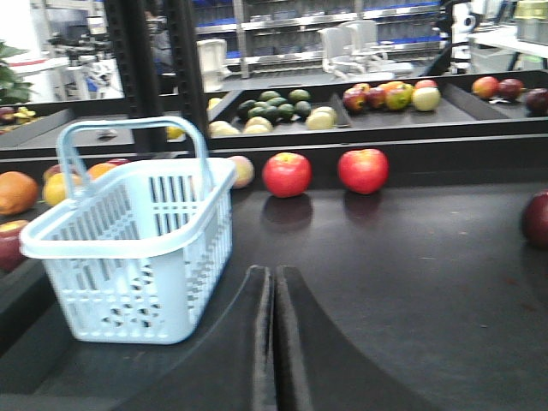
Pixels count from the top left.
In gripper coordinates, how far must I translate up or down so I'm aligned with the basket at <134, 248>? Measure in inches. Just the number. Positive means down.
5.2

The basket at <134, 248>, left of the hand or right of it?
left

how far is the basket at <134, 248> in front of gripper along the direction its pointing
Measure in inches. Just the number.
10.7

